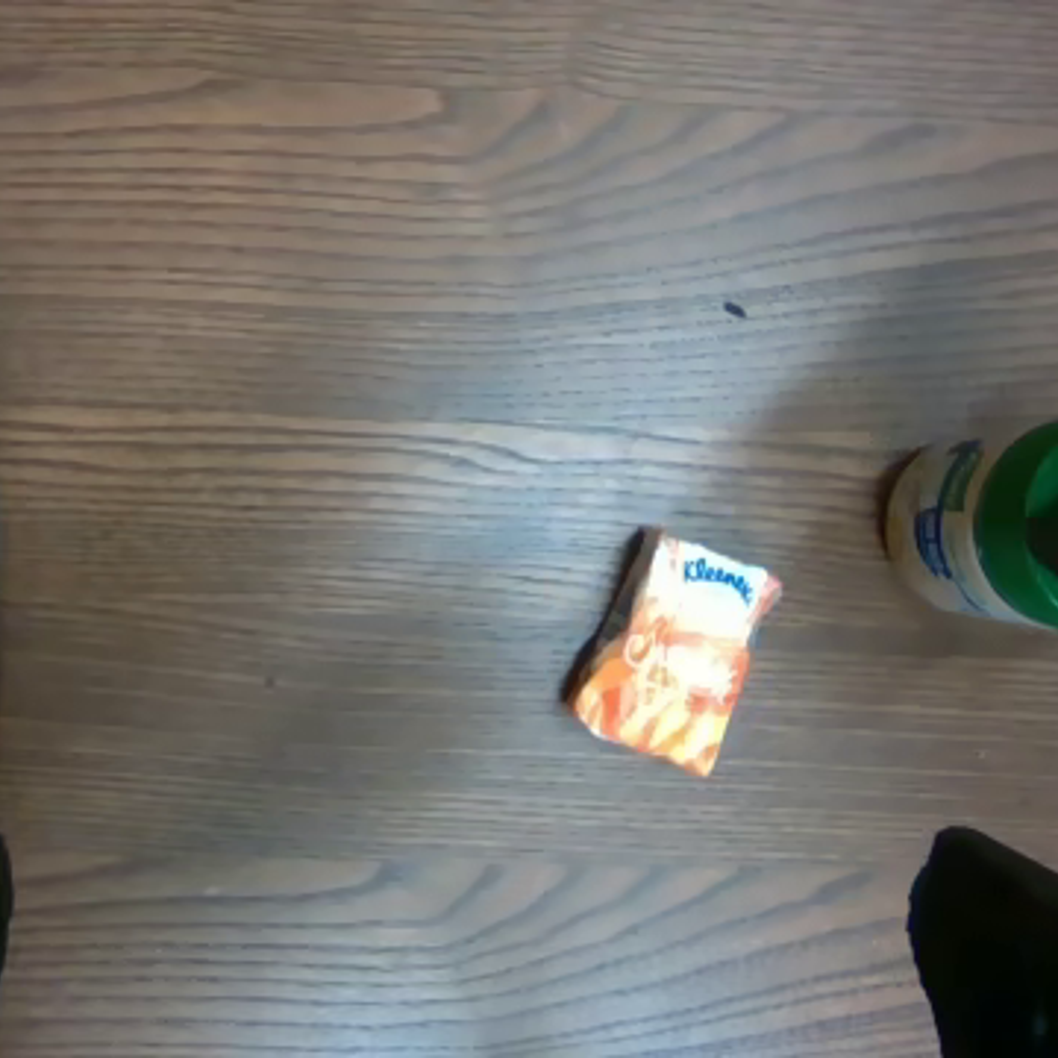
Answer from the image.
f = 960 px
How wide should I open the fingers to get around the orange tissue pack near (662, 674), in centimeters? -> About 5.0 cm.
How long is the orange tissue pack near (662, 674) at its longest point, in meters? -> About 0.072 m.
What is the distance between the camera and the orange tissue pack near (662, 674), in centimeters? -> About 32.5 cm.
